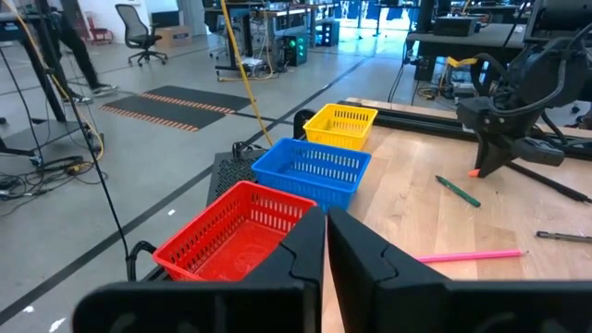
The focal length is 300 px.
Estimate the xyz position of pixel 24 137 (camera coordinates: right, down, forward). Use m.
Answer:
(-2.222, -0.263, 2.404)

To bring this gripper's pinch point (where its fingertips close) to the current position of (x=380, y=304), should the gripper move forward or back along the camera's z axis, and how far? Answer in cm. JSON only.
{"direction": "back", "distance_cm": 5.4}

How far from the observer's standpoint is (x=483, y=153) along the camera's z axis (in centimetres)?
49.8

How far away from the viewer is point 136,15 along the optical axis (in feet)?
15.630

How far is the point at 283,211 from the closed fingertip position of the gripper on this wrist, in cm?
27.2

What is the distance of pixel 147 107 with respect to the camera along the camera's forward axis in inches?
128.71

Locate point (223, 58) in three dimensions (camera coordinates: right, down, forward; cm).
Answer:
(-127.4, -188.5, 507.1)

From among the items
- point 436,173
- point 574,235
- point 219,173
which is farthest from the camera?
point 219,173

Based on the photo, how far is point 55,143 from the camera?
2532 millimetres

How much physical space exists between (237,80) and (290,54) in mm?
1260

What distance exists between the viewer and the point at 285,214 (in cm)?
37.8

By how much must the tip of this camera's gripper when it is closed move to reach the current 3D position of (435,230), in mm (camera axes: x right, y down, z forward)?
(172, 62, 287)

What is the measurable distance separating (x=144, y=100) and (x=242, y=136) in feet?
5.322

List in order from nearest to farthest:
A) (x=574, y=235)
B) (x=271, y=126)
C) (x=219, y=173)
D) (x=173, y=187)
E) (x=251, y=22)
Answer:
(x=574, y=235)
(x=219, y=173)
(x=173, y=187)
(x=271, y=126)
(x=251, y=22)

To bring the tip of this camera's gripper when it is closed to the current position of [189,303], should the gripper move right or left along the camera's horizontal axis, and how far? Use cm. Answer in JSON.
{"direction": "left", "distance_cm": 2.3}

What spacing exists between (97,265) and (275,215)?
1443mm

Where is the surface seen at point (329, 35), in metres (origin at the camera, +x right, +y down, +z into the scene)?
(0.615, -2.631, 5.856)

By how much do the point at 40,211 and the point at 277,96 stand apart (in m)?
2.518

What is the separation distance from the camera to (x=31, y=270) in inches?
54.79

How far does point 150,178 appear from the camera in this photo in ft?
6.848

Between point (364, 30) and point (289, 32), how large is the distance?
2.100 metres

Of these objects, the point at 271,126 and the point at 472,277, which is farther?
the point at 271,126

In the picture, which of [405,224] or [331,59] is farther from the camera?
[331,59]

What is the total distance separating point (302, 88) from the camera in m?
3.904

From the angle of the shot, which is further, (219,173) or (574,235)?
(219,173)

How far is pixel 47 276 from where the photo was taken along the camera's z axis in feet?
4.460

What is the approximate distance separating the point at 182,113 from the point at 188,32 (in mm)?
3709
